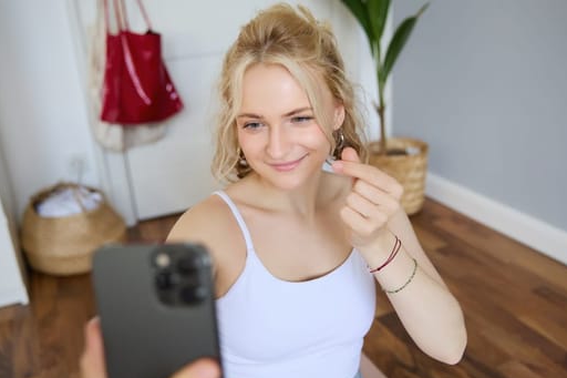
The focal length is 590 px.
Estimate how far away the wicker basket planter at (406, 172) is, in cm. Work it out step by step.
Edges: (409, 137), (409, 215)
Actual span ≈ 35.9 cm
Span in the image = 215 - 137 = 78 px
Distance from the camera = focal length * actual span / span in the image = 590 * 35.9 / 78 = 271.6 cm
